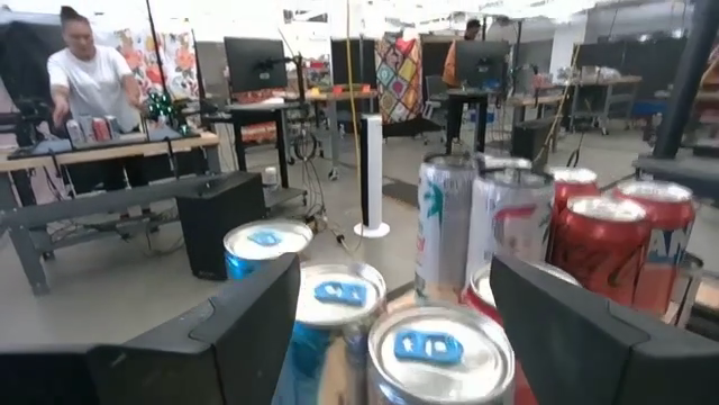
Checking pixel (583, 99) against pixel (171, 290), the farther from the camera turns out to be pixel (583, 99).
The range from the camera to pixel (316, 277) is 0.2 m.
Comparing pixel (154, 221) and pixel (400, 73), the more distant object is pixel (400, 73).
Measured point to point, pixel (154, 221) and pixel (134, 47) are 2.0 m apart.
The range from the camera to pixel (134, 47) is 3.5 m.
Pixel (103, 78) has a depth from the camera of 2.4 m.
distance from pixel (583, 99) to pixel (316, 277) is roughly 6.1 m
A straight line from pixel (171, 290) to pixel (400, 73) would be 4.6 m long.
